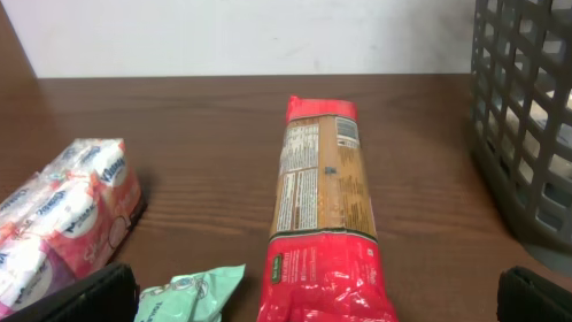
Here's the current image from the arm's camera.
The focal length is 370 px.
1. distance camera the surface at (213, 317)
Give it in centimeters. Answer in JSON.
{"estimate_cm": 23.8}
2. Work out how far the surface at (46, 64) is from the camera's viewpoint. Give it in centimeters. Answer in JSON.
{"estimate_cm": 67.0}
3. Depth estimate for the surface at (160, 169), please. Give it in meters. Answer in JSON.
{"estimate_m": 0.426}
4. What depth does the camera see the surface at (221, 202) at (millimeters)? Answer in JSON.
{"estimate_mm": 370}
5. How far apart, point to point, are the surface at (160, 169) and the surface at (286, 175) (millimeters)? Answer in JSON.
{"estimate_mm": 157}
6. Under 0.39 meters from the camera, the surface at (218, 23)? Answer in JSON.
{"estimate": false}
